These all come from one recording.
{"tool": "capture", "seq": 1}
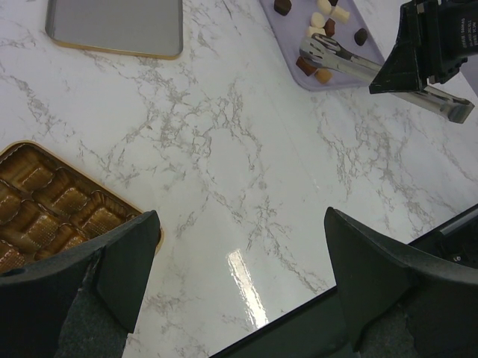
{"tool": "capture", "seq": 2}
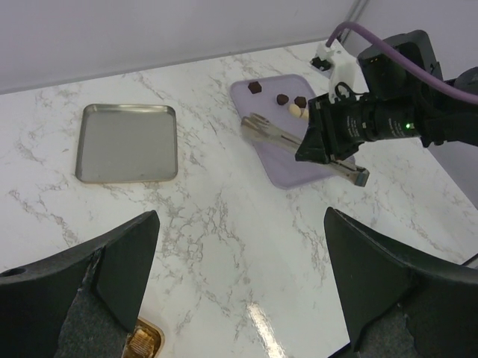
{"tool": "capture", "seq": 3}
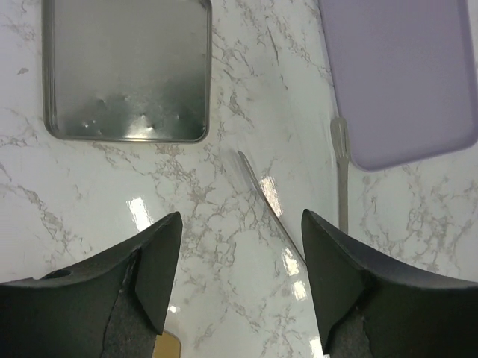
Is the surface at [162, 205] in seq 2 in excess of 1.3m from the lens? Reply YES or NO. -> NO
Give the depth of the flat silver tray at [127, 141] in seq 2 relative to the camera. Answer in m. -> Approximately 0.592m
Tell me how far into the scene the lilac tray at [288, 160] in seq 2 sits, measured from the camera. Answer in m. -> Approximately 0.648m
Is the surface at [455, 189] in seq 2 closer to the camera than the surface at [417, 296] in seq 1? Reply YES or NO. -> NO
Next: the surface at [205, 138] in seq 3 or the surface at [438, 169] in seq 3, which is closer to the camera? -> The surface at [205, 138] in seq 3
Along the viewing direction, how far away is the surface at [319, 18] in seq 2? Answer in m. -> Approximately 0.838m
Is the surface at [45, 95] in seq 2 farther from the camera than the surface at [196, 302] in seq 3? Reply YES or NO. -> YES
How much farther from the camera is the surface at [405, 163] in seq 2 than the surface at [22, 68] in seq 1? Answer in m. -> 0.347m
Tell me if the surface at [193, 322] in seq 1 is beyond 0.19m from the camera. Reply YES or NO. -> YES
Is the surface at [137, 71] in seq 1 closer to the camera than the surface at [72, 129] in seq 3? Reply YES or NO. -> NO
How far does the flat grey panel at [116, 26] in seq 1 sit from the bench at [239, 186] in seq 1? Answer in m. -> Approximately 0.306m
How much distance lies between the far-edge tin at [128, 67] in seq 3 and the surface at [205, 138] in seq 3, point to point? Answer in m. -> Approximately 0.123m
